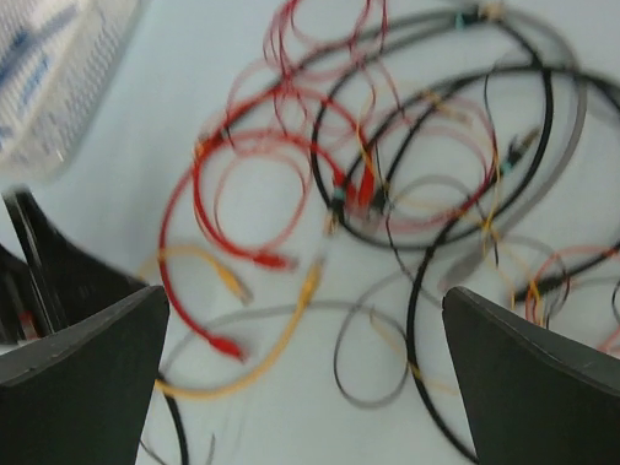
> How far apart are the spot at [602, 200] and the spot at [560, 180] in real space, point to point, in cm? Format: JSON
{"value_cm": 3.3}
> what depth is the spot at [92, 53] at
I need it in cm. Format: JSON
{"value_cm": 57.6}
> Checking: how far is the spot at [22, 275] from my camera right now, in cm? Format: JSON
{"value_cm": 30.9}
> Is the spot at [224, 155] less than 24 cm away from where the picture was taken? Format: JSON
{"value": false}
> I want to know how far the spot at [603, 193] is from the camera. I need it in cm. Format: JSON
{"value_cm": 37.0}
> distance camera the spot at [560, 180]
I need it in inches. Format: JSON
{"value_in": 15.1}
